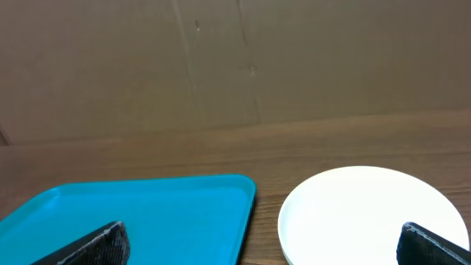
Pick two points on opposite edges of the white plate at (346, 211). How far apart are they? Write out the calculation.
Physical span ≈ 18.3 cm
Opposite edges: (278, 227), (466, 229)
Apparent span = √((466 − 278)² + (229 − 227)²) = 188 px
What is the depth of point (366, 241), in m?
0.30
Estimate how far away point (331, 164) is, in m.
0.46
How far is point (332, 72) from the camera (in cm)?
57.2
